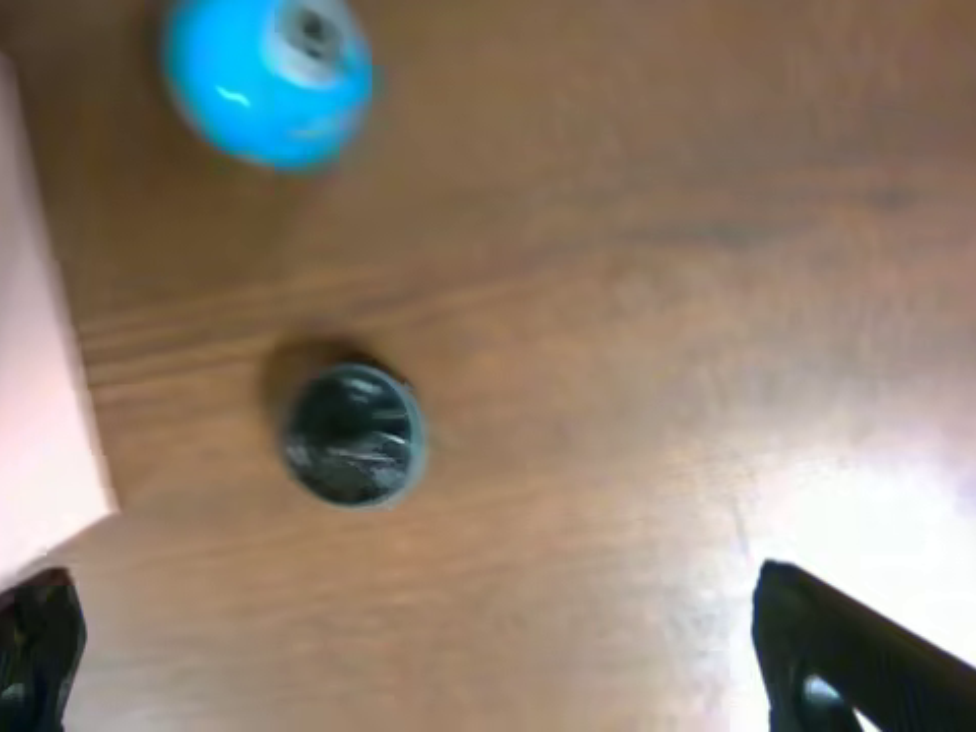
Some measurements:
For the fingers to line up with the blue ball at pixel 269,76, the hand should shift 4 cm to the left.
Measured along the approach axis, the fingertips are short of the dark round disc at pixel 354,432 by 13 cm.
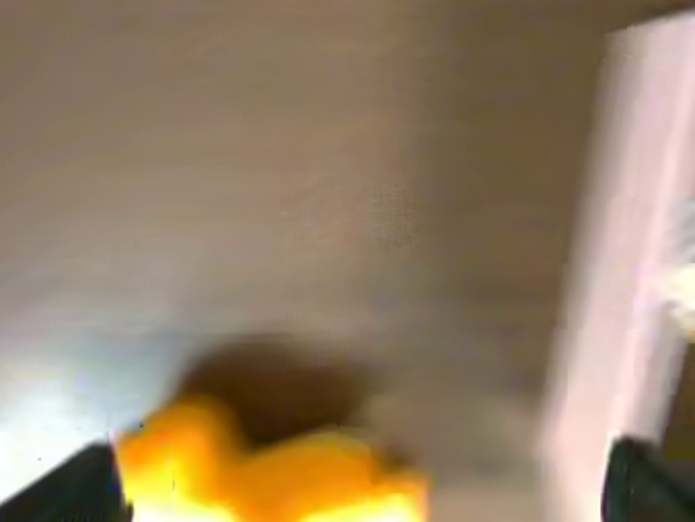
For the fingers to line up with the yellow toy at pixel 260,483, the hand should shift 5 cm to the left.
Measured along the approach axis, the fingertips are short of the yellow toy at pixel 260,483 by 15 cm.
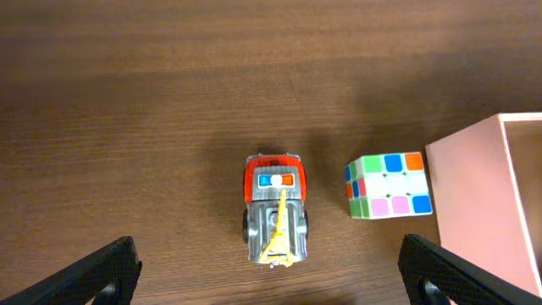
For the fingers to line up with the multicoloured puzzle cube at pixel 389,184, the hand should shift 10 cm to the right.
Measured along the approach axis, the fingertips are short of the multicoloured puzzle cube at pixel 389,184 by 14 cm.
